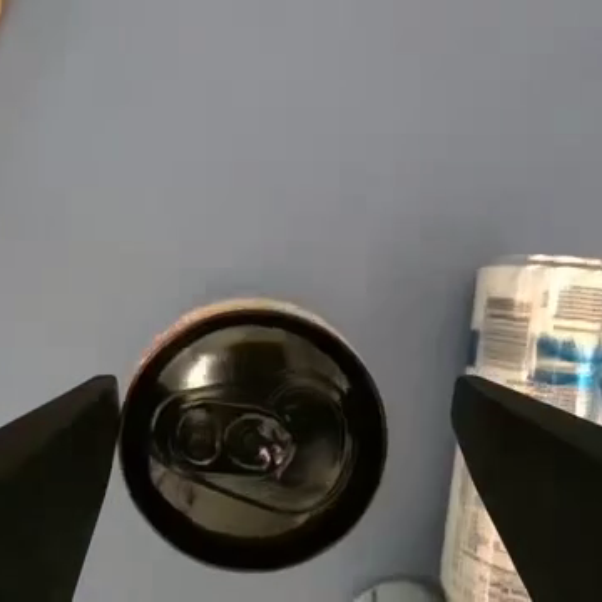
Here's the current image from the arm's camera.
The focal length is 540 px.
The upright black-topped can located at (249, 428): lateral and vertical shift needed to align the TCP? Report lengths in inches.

About 0.3 inches to the left and 0.3 inches down.

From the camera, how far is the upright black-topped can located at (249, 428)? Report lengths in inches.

It's roughly 4.5 inches from the lens.

